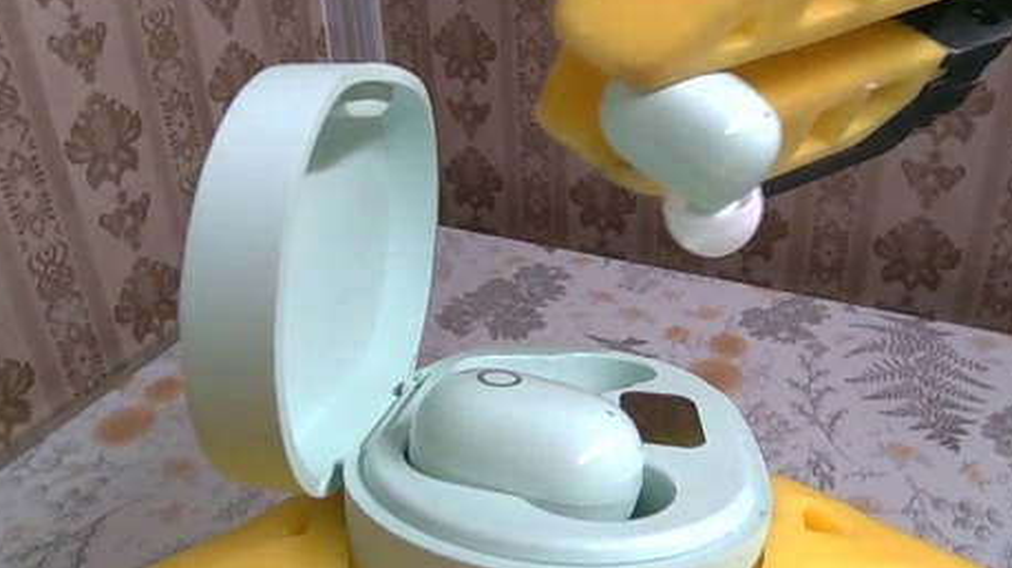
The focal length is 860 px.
**Question:** To put the earbud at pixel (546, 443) where the lid is, should it go right or left in the photo?
**Answer:** Left

**Question:** Is the earbud narrow enough for fingers limited to a 2.2 centimetres opening? Answer yes or no.
**Answer:** Yes

